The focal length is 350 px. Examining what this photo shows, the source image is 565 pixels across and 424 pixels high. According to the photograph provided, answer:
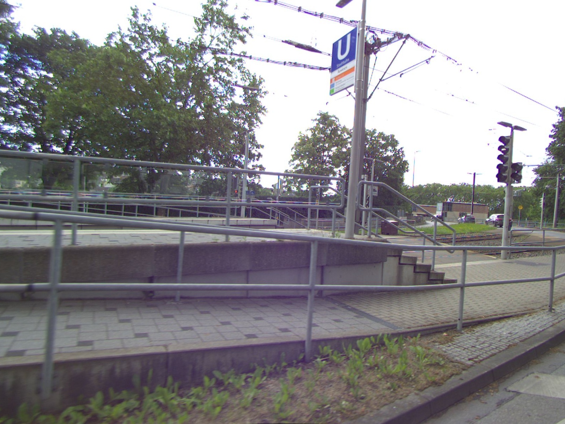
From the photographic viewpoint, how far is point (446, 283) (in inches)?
256

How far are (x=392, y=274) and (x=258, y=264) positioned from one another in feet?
8.43

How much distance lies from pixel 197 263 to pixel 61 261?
1.37 meters

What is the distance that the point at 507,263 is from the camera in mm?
9217

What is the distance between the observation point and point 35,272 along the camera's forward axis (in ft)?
11.2

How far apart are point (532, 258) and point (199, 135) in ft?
56.5

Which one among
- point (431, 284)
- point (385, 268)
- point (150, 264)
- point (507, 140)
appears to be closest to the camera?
point (150, 264)

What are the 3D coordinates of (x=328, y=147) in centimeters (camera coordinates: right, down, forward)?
(498, -671, 3772)

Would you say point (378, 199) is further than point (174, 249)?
Yes

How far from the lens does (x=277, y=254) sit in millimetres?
4684

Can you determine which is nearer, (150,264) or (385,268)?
(150,264)

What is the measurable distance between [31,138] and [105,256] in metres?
35.4

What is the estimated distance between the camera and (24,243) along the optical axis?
3947 mm

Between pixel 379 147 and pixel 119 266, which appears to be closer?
pixel 119 266

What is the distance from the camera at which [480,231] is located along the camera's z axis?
2347 cm

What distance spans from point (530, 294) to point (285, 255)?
442 centimetres

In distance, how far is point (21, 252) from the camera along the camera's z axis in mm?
3361

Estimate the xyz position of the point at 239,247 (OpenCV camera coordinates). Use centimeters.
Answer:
(-54, 43, 439)

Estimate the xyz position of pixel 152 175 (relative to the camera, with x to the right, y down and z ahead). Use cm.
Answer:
(-1122, -302, 3017)

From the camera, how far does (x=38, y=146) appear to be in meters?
35.8

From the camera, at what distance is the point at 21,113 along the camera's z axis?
32.2 meters

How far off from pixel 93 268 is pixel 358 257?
3.58m

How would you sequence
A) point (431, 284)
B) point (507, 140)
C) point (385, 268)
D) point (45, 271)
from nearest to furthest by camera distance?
point (45, 271) < point (385, 268) < point (431, 284) < point (507, 140)
